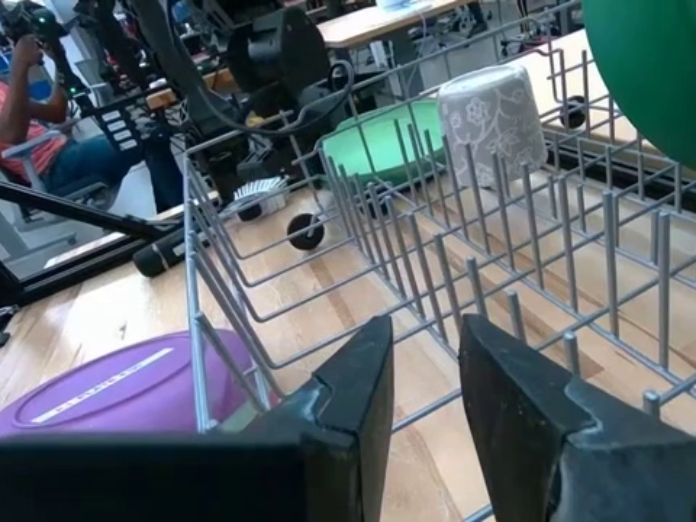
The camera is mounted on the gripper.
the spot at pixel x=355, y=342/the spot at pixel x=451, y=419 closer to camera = The spot at pixel x=355, y=342.
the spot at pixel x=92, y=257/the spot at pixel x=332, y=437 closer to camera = The spot at pixel x=332, y=437.
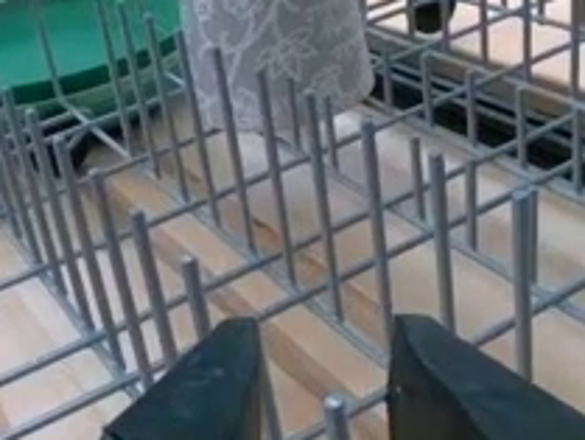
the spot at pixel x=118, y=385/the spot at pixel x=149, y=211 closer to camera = The spot at pixel x=118, y=385.
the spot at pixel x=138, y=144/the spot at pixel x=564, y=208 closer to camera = The spot at pixel x=564, y=208.
